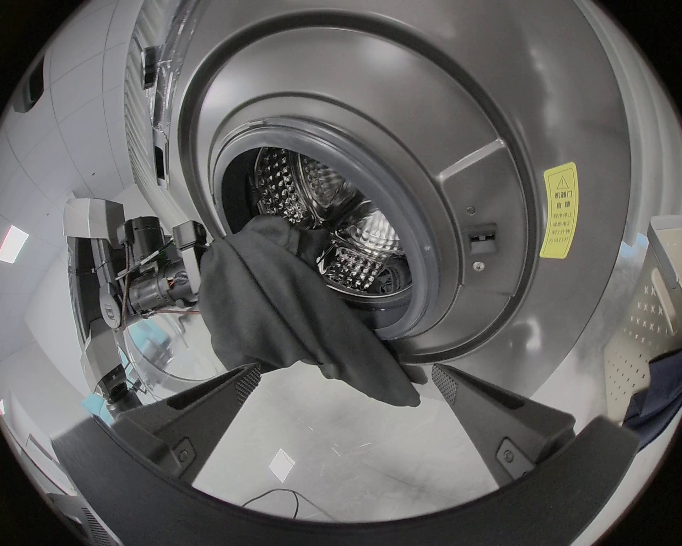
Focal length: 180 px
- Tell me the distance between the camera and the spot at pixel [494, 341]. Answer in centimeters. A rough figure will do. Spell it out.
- fourteen centimetres
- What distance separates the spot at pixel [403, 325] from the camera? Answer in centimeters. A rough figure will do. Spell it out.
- twenty-one centimetres
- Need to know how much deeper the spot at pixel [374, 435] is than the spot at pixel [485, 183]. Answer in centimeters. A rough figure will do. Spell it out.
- thirty-one centimetres
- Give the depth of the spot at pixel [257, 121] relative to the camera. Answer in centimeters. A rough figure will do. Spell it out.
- eleven centimetres
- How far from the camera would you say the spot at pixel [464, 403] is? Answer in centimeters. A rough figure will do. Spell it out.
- six centimetres
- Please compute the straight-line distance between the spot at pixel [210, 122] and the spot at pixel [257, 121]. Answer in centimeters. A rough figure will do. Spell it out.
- eight centimetres
